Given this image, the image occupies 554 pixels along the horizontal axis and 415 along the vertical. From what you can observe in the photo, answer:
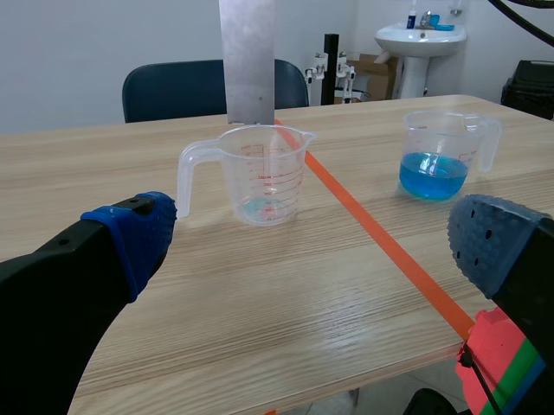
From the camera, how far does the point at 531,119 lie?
0.69 metres

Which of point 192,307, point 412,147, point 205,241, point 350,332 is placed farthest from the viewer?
point 412,147

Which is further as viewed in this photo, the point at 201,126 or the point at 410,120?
the point at 201,126

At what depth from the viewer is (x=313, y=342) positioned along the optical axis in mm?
243

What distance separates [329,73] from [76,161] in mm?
1827

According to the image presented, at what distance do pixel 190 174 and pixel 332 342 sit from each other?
0.692ft

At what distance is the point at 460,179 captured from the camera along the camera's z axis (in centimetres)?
39.8

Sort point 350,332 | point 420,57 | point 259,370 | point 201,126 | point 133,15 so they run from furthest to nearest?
point 420,57
point 133,15
point 201,126
point 350,332
point 259,370

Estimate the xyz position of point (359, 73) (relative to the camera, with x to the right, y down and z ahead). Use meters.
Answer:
(0.610, -1.083, 2.605)

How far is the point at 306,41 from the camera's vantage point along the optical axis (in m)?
2.24

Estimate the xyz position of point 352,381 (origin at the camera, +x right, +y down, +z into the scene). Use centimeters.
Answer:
(4.7, 10.9, 21.8)

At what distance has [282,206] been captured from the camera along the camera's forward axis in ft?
1.17

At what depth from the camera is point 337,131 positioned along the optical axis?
2.031 ft

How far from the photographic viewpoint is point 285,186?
34.1 cm

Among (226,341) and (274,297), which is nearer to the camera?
(226,341)

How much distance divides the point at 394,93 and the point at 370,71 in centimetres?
26.5

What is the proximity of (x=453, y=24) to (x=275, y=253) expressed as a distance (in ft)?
8.80

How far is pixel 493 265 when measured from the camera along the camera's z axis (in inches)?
3.55

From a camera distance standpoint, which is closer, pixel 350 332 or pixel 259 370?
pixel 259 370

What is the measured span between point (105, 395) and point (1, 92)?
1.91 m

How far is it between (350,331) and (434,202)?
22.9 centimetres

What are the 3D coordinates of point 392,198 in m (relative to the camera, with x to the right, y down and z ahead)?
(0.138, -0.019, 0.418)

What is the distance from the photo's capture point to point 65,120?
1.73 meters
